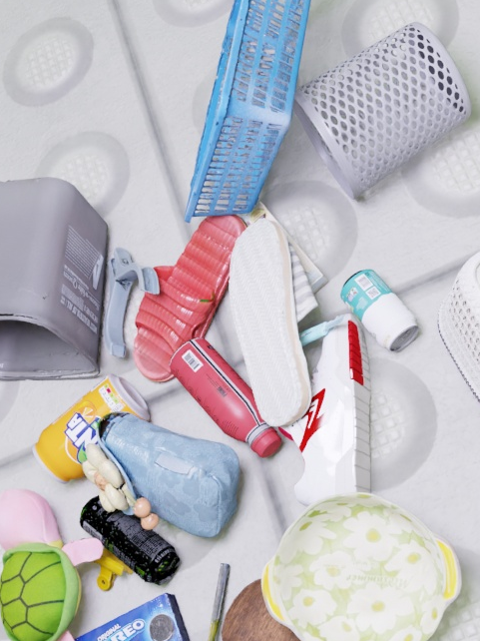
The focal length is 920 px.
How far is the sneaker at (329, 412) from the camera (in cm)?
109.5
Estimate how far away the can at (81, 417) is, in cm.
118.4
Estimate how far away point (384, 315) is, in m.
1.099
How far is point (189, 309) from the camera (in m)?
1.178
